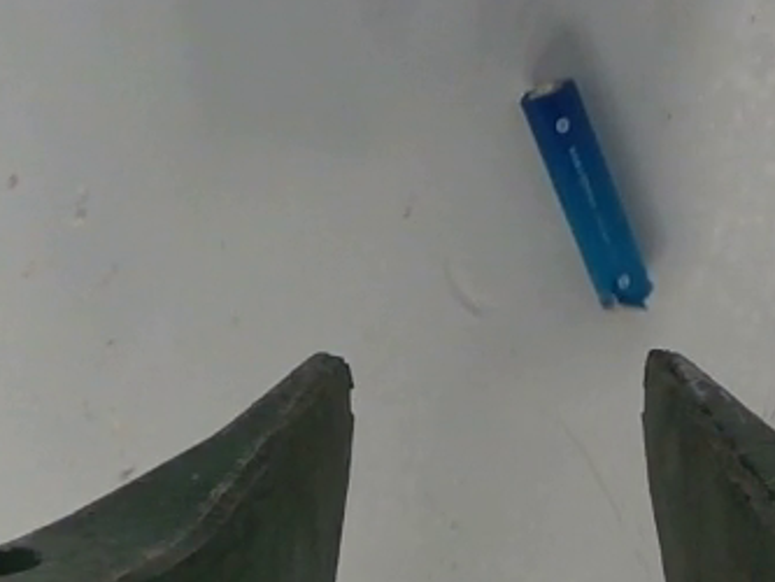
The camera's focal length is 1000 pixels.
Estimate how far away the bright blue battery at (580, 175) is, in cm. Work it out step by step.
True span ≈ 4.3 cm
Endpoints: (546, 89), (631, 305)
Span in the image = √((631 - 546)² + (305 - 89)²) = 232 px
Distance = focal length · true span / span in the image = 1000 · 4.3 / 232 = 18.5 cm
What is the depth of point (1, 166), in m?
0.191
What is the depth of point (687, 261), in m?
0.188
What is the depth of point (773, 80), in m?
0.175
